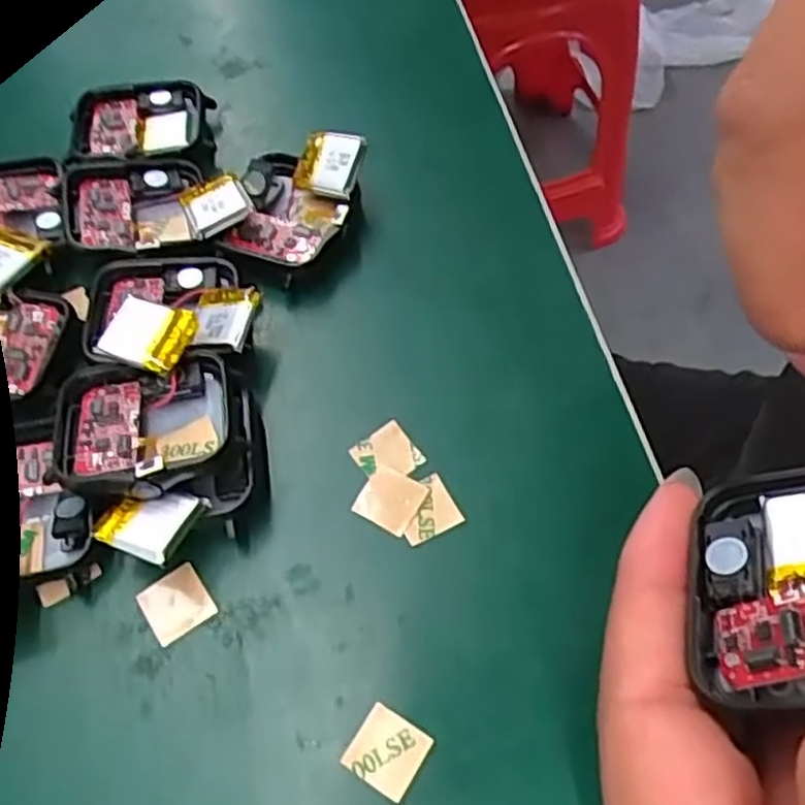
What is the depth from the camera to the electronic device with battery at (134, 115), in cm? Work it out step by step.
Opposite edges: (71, 118), (216, 108)
True span parallel to the image plane ≈ 4.9 cm
Span in pixels = √((216 - 71)² + (118 - 108)²) = 145 px
Focal length ≈ 790 px
Depth = focal length · true span / span in pixels = 790 · 4.9 / 145 = 26.7 cm
